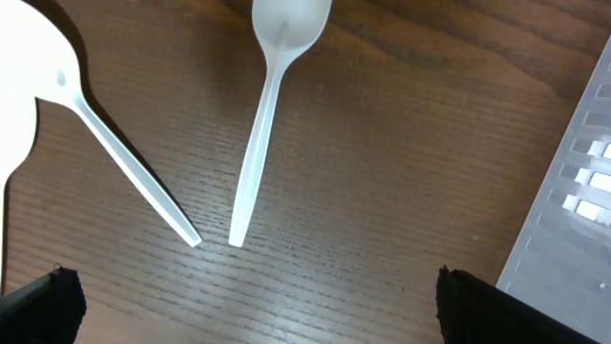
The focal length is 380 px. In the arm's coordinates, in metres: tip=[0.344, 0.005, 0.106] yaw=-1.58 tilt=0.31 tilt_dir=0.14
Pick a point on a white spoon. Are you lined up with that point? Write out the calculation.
White spoon: pixel (29, 45)
Where the gripper would land: (263, 183)
Gap right in the picture: about -0.122 m
Gap up in the picture: about 0.074 m
Picture right, in the arm's axes = (cos(yaw), sin(yaw)) = (cos(-1.58), sin(-1.58)) = (-0.009, -1.000)
Picture up, in the arm's axes = (-sin(yaw), cos(yaw)) = (1.000, -0.009)
Move = gap right * picture right + gap up * picture up = -0.122 * (-0.009, -1.000) + 0.074 * (1.000, -0.009) = (0.075, 0.121) m
Goal = tip + move = (0.344, 0.005) + (0.075, 0.121) = (0.419, 0.126) m
Distance to move = sqrt(0.075^2 + 0.121^2) = 0.142 m
Lined up (within 0.02 m)? 0.142 >= 0.02, so no
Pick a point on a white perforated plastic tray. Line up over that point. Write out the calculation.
White perforated plastic tray: pixel (565, 267)
Where the gripper would land: (263, 183)
Gap right in the picture: about 0.142 m
Gap up in the picture: about -0.029 m
Picture right, in the arm's axes = (cos(yaw), sin(yaw)) = (cos(-1.58), sin(-1.58)) = (-0.009, -1.000)
Picture up, in the arm's axes = (-sin(yaw), cos(yaw)) = (1.000, -0.009)
Move = gap right * picture right + gap up * picture up = 0.142 * (-0.009, -1.000) + (-0.029) * (1.000, -0.009) = (-0.030, -0.142) m
Goal = tip + move = (0.344, 0.005) + (-0.030, -0.142) = (0.314, -0.137) m
Distance to move = sqrt((-0.030)^2 + (-0.142)^2) = 0.145 m
Lined up to begin with (within 0.02 m)? 0.145 >= 0.02, so no
